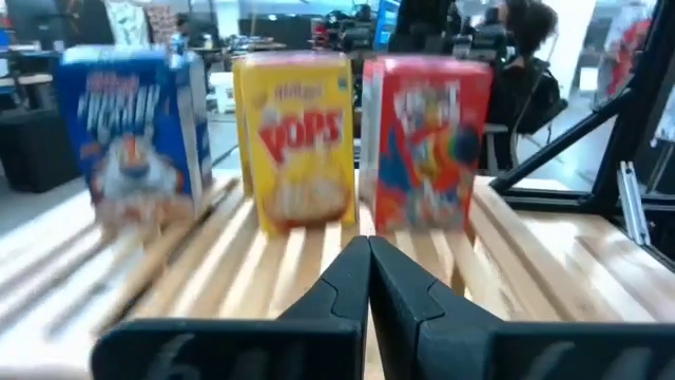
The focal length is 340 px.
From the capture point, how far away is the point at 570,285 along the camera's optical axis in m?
0.212

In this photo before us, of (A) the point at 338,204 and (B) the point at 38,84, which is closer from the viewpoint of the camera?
(A) the point at 338,204

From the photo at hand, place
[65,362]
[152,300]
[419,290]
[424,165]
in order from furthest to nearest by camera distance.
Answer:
1. [424,165]
2. [152,300]
3. [65,362]
4. [419,290]

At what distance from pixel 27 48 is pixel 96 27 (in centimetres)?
78.5

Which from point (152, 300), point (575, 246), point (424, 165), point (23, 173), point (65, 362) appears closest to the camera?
point (65, 362)

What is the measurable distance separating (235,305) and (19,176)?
3443 millimetres

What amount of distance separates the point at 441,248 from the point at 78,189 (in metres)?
3.324

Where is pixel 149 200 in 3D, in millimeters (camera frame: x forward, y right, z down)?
(263, -148, 6)

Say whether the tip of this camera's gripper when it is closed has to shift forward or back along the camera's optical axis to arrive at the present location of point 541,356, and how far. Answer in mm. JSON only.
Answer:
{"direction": "back", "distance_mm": 74}

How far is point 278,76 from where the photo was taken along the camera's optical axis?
22.2 cm

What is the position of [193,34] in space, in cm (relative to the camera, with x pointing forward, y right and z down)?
(494.0, -213.3, -230.9)

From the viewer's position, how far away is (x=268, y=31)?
4.884 meters

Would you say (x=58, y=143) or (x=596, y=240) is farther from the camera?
(x=58, y=143)

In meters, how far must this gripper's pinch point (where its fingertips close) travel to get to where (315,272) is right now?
0.119

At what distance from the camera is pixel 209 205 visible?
308 mm

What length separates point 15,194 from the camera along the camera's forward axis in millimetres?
2638

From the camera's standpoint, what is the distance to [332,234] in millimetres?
263

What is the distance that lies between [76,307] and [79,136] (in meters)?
0.122

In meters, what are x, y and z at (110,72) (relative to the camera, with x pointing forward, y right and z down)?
(0.225, -0.153, -0.080)

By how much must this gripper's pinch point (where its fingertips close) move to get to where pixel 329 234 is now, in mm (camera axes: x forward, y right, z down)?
(153, -18, 13)

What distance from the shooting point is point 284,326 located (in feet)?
0.113

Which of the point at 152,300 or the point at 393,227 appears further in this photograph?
the point at 393,227

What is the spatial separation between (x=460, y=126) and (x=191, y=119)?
204 mm

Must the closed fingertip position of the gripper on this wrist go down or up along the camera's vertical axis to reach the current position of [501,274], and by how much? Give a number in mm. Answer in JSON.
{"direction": "down", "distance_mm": 35}

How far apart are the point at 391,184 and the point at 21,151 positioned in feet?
10.942

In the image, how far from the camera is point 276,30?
4.867 metres

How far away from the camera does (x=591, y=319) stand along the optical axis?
18.5 cm
